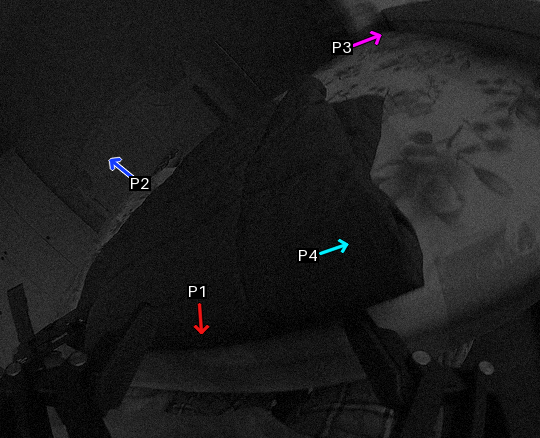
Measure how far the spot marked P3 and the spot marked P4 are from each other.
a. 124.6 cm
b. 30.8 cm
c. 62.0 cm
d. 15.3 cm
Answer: c.
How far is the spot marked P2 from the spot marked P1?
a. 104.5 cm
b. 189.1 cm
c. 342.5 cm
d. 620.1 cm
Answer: b.
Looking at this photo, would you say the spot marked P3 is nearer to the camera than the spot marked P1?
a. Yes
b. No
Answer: b.
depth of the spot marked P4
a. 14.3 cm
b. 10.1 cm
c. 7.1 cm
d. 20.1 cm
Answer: b.
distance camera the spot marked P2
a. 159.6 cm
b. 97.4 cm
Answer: a.
